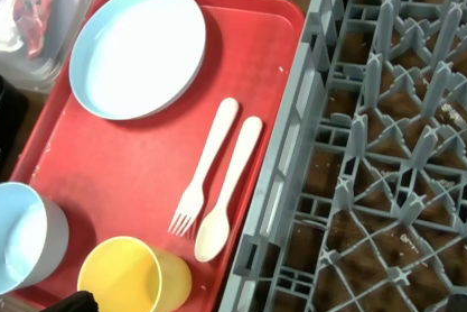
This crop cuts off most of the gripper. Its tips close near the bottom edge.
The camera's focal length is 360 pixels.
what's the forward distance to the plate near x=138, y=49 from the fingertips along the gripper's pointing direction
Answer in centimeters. 40.7 centimeters from the fingertips.
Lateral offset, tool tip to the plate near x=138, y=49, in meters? Close to 0.170 meters to the left.
